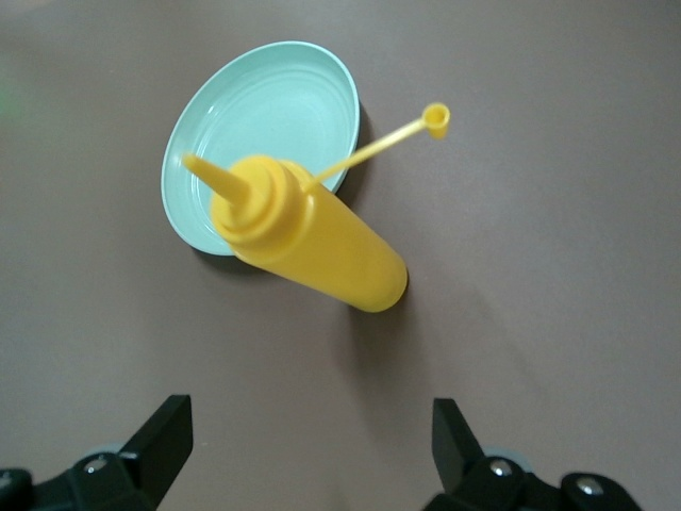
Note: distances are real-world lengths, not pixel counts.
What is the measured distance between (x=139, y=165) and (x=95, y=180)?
0.238ft

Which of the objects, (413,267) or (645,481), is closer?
(645,481)

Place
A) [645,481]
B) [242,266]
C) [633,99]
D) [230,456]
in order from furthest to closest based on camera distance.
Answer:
[242,266]
[230,456]
[633,99]
[645,481]

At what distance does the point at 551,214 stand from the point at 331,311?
0.16m

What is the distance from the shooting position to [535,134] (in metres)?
0.28

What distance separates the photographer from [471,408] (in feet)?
0.80

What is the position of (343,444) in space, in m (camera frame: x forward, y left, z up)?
(0.269, 0.000, -0.123)

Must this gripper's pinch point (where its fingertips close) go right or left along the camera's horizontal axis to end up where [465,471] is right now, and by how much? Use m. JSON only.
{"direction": "right", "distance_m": 0.044}

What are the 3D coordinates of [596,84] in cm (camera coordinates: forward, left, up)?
(26.7, -16.6, 11.3)

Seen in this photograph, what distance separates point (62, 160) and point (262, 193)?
0.49 metres

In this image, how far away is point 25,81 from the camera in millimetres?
621

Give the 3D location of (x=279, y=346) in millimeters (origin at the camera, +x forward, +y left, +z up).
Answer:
(311, 48, -67)

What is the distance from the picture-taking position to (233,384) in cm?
31.9

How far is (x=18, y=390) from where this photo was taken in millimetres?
427

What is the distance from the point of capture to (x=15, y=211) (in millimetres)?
529

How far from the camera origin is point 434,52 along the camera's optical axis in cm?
32.7

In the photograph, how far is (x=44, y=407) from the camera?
1.324ft

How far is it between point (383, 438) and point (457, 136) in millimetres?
213

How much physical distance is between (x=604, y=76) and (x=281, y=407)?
31.4cm

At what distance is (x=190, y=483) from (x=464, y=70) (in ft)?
1.24

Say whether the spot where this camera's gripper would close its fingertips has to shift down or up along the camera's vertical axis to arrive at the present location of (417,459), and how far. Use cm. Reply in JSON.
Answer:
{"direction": "down", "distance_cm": 6.2}

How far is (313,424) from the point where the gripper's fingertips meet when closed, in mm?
130

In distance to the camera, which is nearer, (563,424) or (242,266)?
(563,424)

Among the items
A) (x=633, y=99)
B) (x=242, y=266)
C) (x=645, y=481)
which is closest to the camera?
(x=645, y=481)

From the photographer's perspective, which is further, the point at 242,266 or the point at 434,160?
the point at 242,266

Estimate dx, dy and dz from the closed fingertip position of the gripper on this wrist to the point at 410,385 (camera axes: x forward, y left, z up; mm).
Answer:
(98, -53, -22)

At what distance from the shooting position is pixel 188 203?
37.5cm
